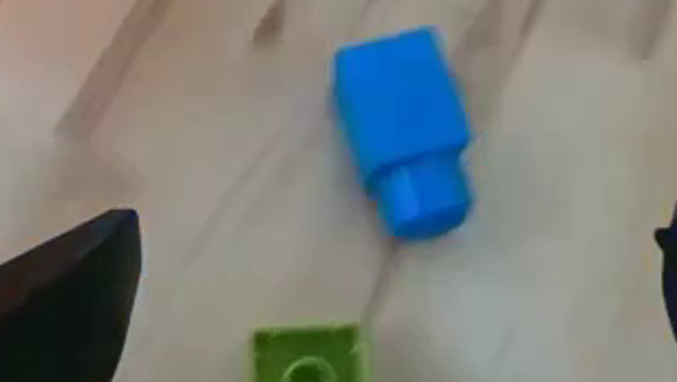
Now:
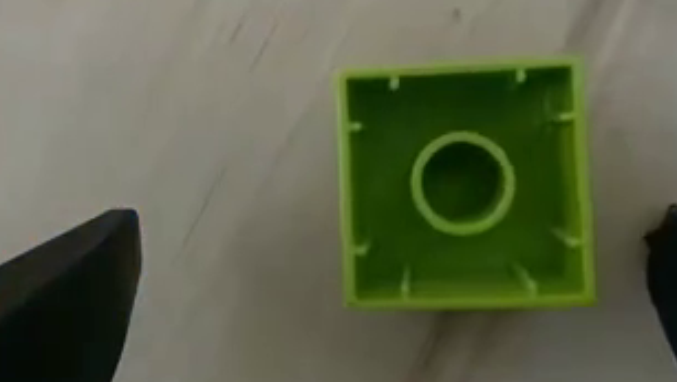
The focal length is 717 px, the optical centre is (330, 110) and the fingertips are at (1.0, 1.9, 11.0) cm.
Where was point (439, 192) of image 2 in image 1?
out of view
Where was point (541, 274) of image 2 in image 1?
out of view
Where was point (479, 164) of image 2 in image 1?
[317, 375]
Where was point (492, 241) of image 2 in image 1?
out of view
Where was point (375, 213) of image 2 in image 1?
out of view
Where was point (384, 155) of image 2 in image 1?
[271, 370]
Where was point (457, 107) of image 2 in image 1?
[307, 344]
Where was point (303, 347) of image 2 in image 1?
out of view
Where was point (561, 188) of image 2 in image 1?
out of view
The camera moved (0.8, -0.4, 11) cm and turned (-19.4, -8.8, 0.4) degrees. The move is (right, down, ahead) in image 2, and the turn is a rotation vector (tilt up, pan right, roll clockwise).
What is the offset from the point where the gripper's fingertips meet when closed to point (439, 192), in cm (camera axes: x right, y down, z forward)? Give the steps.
In image 1: out of view, so can't triangulate
Depth ≈ 9.7 cm
Right of the camera = (x - centre x) * depth / focal length = (439 - 330) * 9.7 / 717 = 1.5 cm
Down from the camera = (y - centre y) * depth / focal length = (192 - 110) * 9.7 / 717 = 1.1 cm
Offset = (right, down, depth) - fingertips = (1.5, 1.1, 9.7) - (1.0, 1.9, 11.0) = (0.5, -0.8, -1.3) cm
Is that point where the fingertips would close? maybe
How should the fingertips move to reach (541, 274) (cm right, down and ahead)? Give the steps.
In image 1: out of view, so can't triangulate
Depth ≈ 9.4 cm
Right of the camera = (x - centre x) * depth / focal length = (541 - 330) * 9.4 / 717 = 2.8 cm
Down from the camera = (y - centre y) * depth / focal length = (274 - 110) * 9.4 / 717 = 2.2 cm
Offset = (right, down, depth) - fingertips = (2.8, 2.2, 9.4) - (1.0, 1.9, 11.0) = (1.8, 0.3, -1.6) cm
Is that point where the fingertips would close? yes
